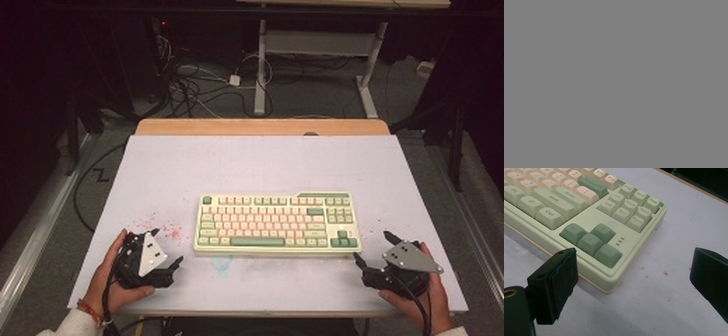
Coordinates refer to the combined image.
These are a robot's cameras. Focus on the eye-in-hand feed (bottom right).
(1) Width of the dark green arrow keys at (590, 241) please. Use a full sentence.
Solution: The physical width of the dark green arrow keys at (590, 241) comes out to 17 millimetres.
